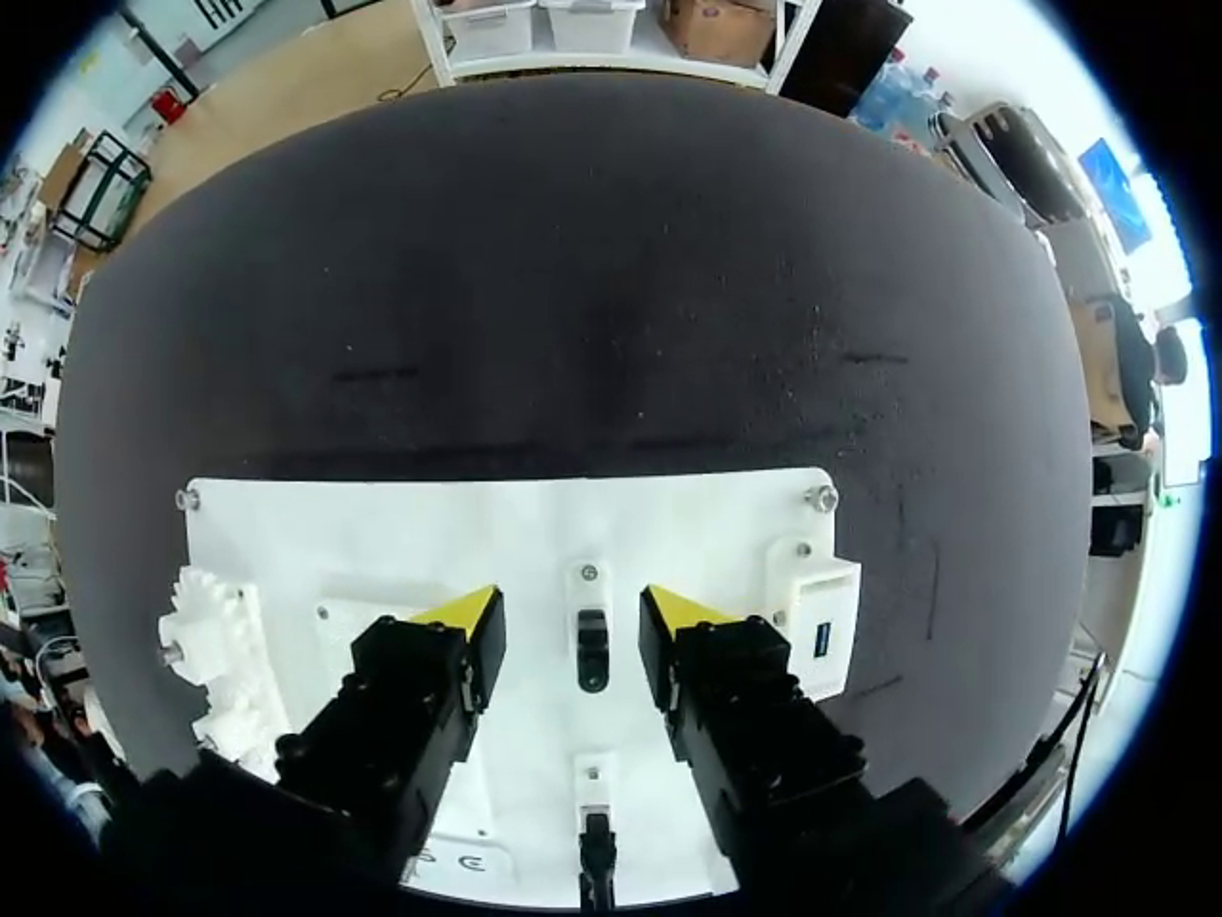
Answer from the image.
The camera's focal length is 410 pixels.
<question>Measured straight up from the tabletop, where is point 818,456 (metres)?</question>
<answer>Its height is 0.000 m.</answer>
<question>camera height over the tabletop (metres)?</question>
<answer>It's 0.139 m up.</answer>
